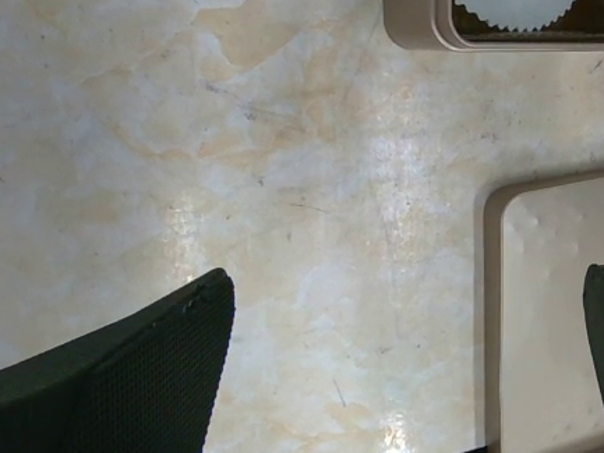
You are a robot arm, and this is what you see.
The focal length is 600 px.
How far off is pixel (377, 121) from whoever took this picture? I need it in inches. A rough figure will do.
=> approx. 11 inches
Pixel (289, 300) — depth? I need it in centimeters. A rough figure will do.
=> approx. 30 centimeters
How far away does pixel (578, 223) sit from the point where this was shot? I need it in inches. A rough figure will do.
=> approx. 13 inches
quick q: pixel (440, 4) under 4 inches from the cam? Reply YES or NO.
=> NO
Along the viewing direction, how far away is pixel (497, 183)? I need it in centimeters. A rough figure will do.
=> approx. 31 centimeters
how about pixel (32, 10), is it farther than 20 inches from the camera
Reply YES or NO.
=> NO
